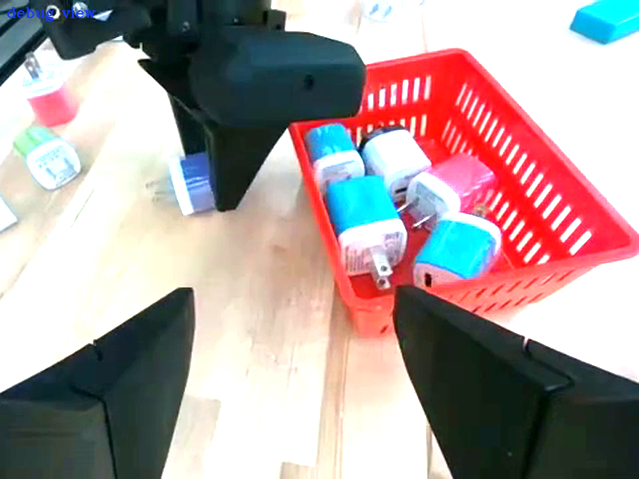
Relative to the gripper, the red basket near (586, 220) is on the right.
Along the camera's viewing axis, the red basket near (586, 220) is 17.3 centimeters out.
